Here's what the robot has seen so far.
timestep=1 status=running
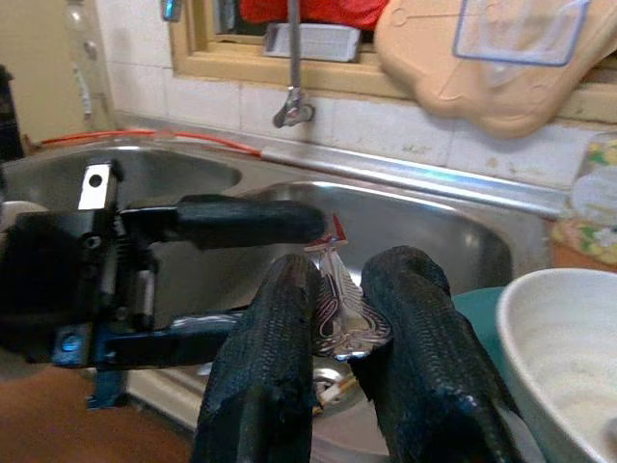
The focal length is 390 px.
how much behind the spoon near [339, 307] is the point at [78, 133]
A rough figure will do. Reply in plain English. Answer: By about 681 millimetres.
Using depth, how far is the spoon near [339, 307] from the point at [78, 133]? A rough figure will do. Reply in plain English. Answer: Around 850 millimetres.
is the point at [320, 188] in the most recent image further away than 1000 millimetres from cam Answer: no
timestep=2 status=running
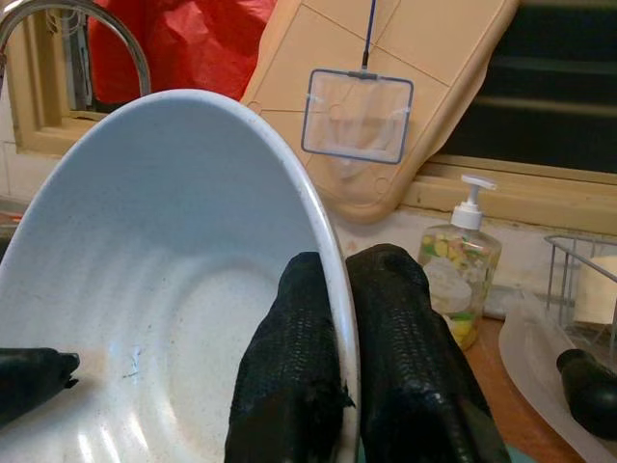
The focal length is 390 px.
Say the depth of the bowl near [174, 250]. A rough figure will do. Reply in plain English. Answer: About 162 millimetres.
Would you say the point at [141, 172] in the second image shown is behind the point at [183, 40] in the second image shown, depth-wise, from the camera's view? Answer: no
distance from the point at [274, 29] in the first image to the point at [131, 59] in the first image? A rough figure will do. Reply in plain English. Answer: They're about 338 millimetres apart.
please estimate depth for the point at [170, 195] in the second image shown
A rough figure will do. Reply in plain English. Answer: It's about 151 millimetres away.
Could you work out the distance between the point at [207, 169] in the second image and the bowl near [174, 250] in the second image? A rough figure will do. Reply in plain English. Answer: Estimated: 46 millimetres.
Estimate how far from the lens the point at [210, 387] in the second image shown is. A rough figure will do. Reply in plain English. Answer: Around 142 millimetres.
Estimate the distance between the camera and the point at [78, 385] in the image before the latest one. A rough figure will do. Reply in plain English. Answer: 238 millimetres.
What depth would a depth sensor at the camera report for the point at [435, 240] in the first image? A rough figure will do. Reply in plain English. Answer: 517 millimetres or so.
